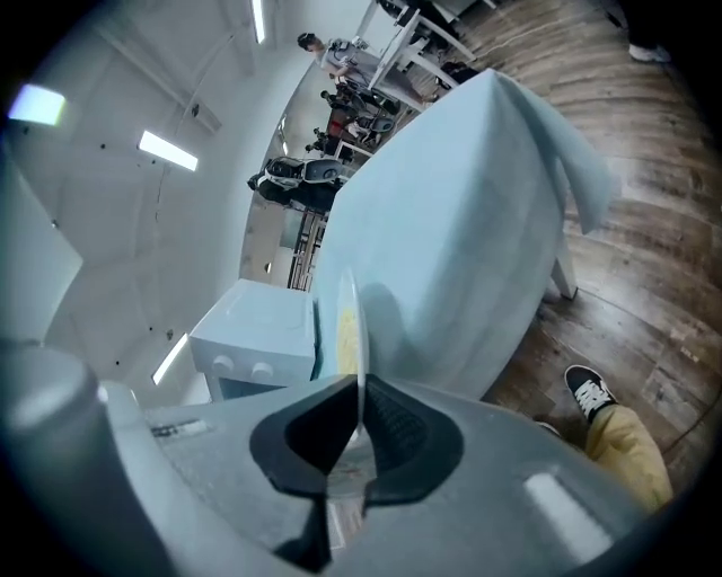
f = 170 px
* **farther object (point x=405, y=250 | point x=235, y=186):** point x=235, y=186
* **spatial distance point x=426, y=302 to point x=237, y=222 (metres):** 4.11
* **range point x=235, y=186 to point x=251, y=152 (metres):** 0.77
